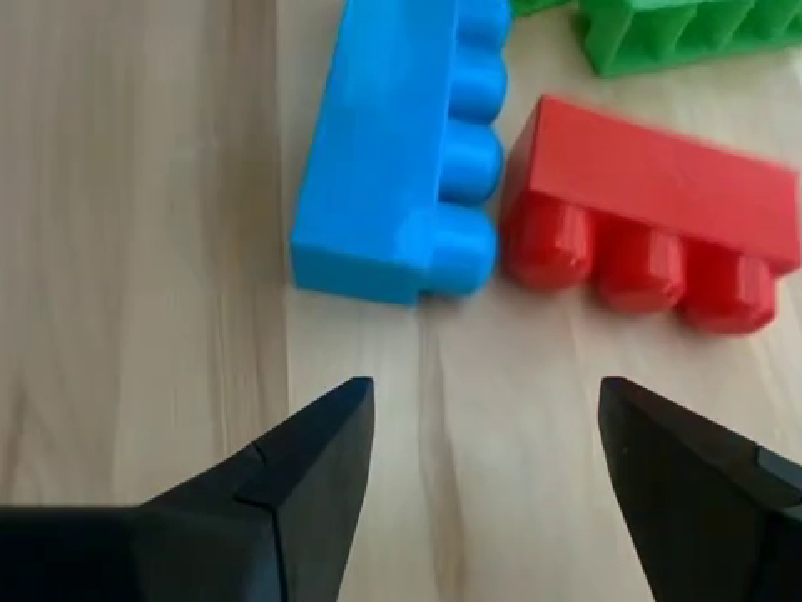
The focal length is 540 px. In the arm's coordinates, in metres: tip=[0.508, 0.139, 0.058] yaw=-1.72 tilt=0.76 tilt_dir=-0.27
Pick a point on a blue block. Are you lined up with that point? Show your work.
Blue block: pixel (391, 151)
Going straight down, the gripper lands at: (446, 440)
Offset right in the picture ≈ -0.021 m
Offset up in the picture ≈ 0.078 m
Picture right, in the arm's axes = (cos(yaw), sin(yaw)) = (cos(-1.72), sin(-1.72)) = (-0.149, -0.989)
Picture up, in the arm's axes = (-sin(yaw), cos(yaw)) = (0.989, -0.149)
Move = offset right × picture right + offset up × picture up = -0.021 × (-0.149, -0.989) + 0.078 × (0.989, -0.149) = (0.080, 0.009) m
Goal = tip + move = (0.508, 0.139) + (0.080, 0.009) = (0.588, 0.148) m
Length of the move = √(0.080² + 0.009²) = 0.081 m
Lined up (within 0.02 m)? 0.081 ≥ 0.02, so no
